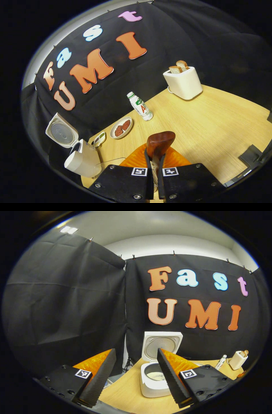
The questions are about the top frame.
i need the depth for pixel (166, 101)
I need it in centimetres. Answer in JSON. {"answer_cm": 53.7}
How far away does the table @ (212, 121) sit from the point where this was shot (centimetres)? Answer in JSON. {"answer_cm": 21.9}
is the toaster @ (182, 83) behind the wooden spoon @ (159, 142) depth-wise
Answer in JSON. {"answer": true}
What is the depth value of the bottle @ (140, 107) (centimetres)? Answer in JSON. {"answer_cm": 45.2}
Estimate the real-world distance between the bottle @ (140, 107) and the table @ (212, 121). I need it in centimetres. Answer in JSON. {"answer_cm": 33.0}
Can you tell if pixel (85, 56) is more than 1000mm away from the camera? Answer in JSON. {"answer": false}
